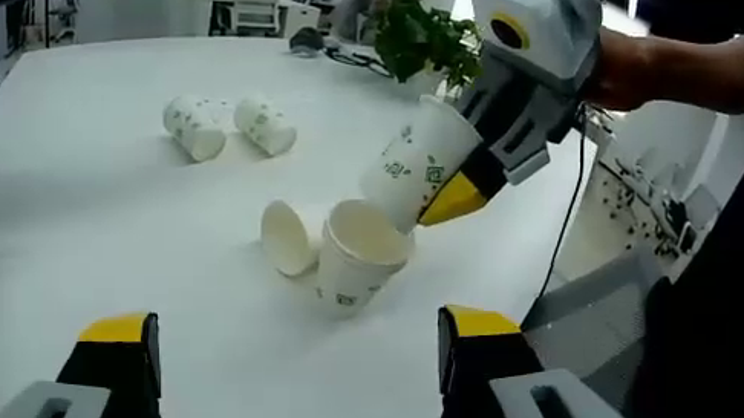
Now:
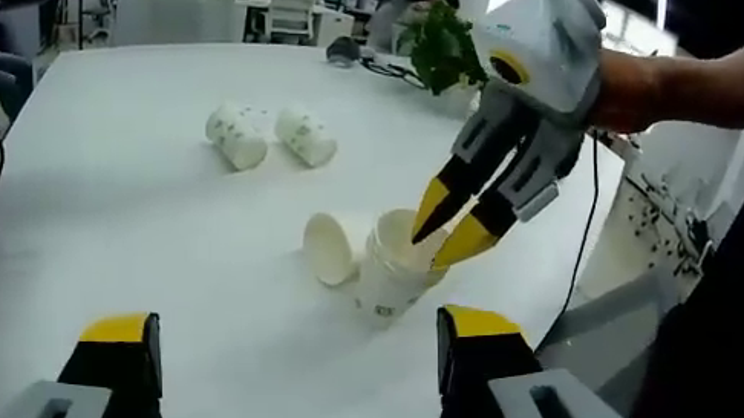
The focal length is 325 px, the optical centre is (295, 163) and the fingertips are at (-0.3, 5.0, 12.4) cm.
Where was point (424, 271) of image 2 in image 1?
[386, 255]
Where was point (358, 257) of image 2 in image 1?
[316, 245]
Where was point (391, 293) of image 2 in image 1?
[352, 281]
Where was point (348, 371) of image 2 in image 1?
[312, 366]
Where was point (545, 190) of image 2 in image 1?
[537, 155]
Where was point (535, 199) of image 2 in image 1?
[526, 163]
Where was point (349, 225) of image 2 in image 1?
[305, 214]
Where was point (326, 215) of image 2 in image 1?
[283, 203]
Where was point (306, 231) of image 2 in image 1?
[264, 221]
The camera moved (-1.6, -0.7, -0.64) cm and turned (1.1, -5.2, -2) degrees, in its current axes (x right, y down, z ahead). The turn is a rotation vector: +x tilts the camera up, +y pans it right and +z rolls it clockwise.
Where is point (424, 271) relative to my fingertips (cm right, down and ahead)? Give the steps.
In image 1: (386, 255)
Lens distortion: too large to triangulate
Depth by eye ~ 21.5 cm
Right of the camera ~ 9.5 cm
Down from the camera ~ 8.0 cm
Offset = (right, down, depth) - fingertips = (9.5, 8.0, 21.5) - (-0.3, 5.0, 12.4) = (9.8, 3.0, 9.1) cm
Between the fingers? no
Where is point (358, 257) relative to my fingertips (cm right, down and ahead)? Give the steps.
In image 1: (316, 245)
Lens distortion: too large to triangulate
Depth by eye ~ 28.7 cm
Right of the camera ~ 5.9 cm
Down from the camera ~ 8.8 cm
Offset = (right, down, depth) - fingertips = (5.9, 8.8, 28.7) - (-0.3, 5.0, 12.4) = (6.2, 3.8, 16.3) cm
Between the fingers? no
